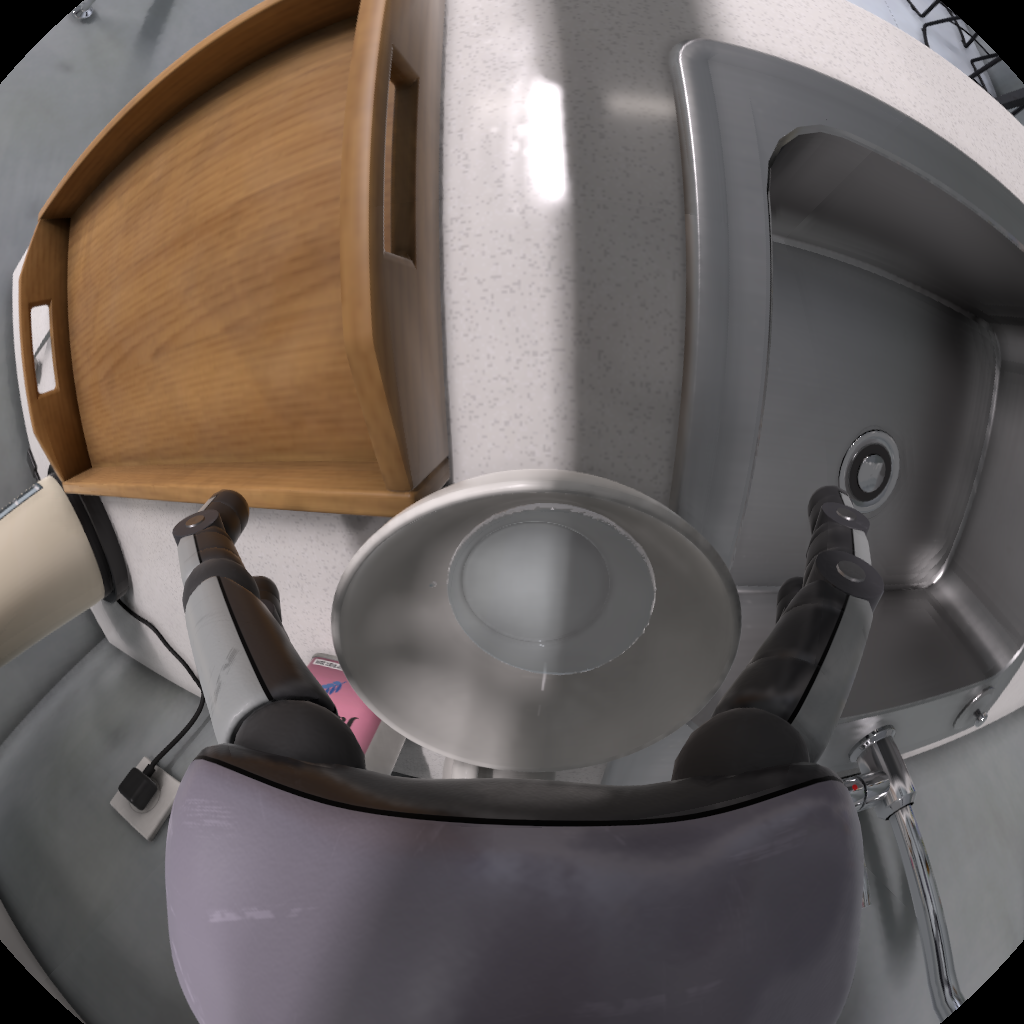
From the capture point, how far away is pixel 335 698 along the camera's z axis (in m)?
0.223

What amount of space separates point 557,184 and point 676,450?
12.3cm

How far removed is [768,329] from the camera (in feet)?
0.427

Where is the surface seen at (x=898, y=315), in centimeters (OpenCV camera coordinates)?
(36.9, -18.8, 22.3)

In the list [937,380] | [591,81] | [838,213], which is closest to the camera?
[591,81]

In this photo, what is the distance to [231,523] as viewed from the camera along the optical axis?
10.2 cm

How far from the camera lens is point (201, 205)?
0.420ft

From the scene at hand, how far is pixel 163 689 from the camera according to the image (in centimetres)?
36.9

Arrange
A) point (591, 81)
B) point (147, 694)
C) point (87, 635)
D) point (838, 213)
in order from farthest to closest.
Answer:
point (87, 635) → point (147, 694) → point (838, 213) → point (591, 81)

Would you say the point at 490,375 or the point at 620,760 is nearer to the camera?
the point at 490,375

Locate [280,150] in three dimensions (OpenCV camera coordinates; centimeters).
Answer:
(-11.2, -17.5, 11.5)

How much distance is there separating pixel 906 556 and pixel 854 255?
34.7 centimetres

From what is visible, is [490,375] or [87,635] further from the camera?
[87,635]

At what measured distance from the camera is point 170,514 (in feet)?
0.774

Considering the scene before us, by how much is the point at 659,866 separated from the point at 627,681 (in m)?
0.171

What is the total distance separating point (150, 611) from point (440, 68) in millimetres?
529

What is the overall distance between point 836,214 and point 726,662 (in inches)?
11.68

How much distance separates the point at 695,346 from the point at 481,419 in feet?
0.312

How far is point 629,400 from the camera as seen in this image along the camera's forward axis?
15.7 centimetres

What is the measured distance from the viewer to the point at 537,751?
0.173m

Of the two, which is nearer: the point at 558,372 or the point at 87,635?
the point at 558,372

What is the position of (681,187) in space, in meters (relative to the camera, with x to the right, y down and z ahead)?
(0.068, -0.130, 0.114)

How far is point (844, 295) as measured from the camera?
0.234 m
